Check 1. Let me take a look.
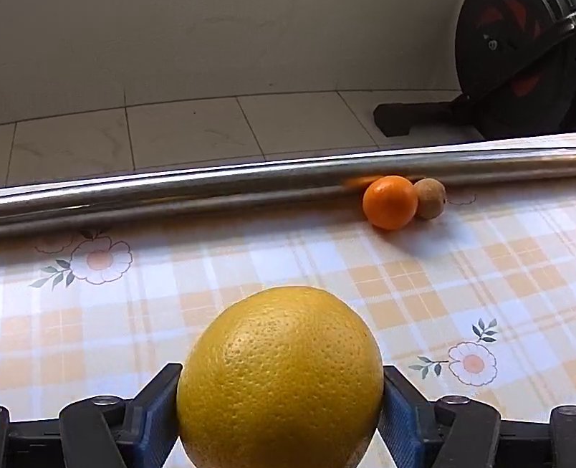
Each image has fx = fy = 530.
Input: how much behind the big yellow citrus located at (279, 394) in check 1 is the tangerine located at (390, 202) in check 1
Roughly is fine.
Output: 24 cm
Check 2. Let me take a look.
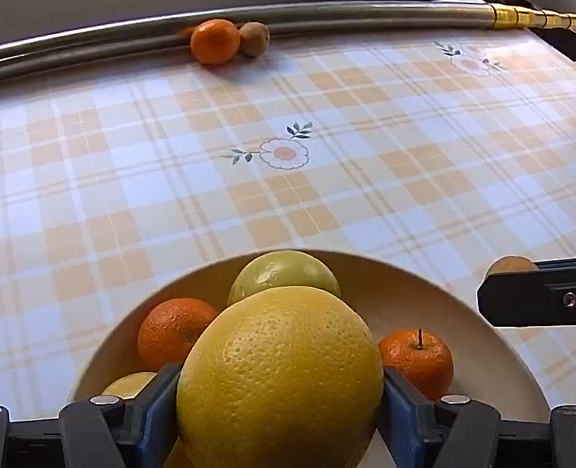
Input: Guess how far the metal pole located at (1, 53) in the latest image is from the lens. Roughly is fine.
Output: 34 cm
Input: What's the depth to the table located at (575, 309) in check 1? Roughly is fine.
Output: 33 cm
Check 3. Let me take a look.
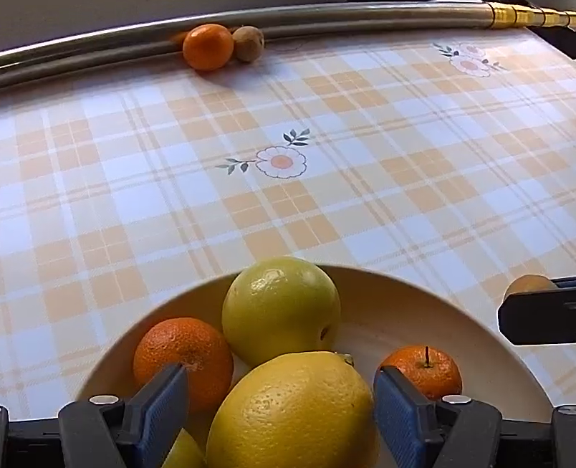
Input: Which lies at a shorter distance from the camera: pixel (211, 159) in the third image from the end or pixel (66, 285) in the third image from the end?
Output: pixel (66, 285) in the third image from the end
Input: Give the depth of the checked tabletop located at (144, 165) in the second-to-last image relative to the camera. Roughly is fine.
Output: 31 cm
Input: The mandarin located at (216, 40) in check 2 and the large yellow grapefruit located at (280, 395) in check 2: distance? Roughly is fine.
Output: 33 cm
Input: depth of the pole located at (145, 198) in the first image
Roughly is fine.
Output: 33 cm
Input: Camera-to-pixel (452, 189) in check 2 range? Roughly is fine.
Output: 34 cm
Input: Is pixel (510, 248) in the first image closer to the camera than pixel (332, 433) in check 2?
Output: no
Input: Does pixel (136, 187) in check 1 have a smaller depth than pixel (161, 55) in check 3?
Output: yes
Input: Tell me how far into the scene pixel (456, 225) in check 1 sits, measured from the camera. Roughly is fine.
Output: 38 cm
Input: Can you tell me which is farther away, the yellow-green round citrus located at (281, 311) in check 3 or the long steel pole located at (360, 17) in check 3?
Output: the long steel pole
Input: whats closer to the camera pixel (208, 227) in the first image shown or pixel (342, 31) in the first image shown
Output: pixel (208, 227) in the first image shown
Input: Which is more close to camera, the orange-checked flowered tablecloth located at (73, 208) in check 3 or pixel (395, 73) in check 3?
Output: the orange-checked flowered tablecloth located at (73, 208) in check 3
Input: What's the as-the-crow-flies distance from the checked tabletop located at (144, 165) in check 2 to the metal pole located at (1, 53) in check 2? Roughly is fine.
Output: 16 cm
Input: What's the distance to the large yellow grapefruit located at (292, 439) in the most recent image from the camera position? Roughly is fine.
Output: 12 cm
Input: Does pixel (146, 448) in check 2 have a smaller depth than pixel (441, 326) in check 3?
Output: yes
